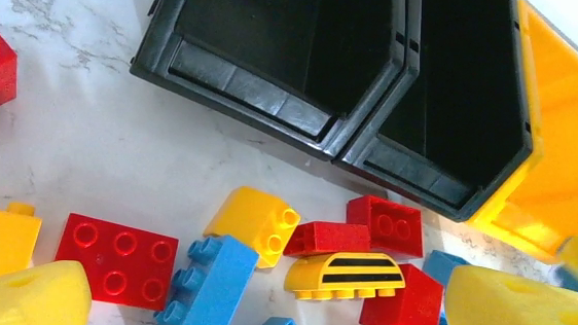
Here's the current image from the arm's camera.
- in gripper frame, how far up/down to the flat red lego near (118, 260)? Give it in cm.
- The up/down offset of the flat red lego near (118, 260) from the tool axis, in the gripper's own frame, is 4.5 centimetres down.
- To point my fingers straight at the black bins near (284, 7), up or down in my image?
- In the gripper's camera frame, the direction toward the black bins is up.
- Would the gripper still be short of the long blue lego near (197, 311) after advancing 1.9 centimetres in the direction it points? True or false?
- true
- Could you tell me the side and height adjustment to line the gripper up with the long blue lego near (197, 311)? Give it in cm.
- The horizontal and vertical correction to target the long blue lego near (197, 311) is 2.9 centimetres to the left and 6.4 centimetres down.
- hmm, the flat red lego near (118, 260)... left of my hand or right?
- To center on the flat red lego near (118, 260), the arm must translate left.
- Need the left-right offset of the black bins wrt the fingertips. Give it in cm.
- To be in line with the black bins, the fingertips should slide 1.0 centimetres to the right.
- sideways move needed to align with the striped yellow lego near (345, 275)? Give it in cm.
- For the fingers to line up with the striped yellow lego near (345, 275), the hand should shift 4.1 centimetres to the right.
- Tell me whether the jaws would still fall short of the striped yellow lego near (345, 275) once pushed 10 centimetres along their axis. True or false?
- false
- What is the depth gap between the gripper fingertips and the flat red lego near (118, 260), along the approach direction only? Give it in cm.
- Along the gripper's pointing direction, the flat red lego near (118, 260) lies ahead of the fingertips by 5.4 centimetres.
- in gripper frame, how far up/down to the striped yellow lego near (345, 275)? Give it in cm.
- For the arm to point straight at the striped yellow lego near (345, 275), its up/down shift in the gripper's frame is 8.4 centimetres down.
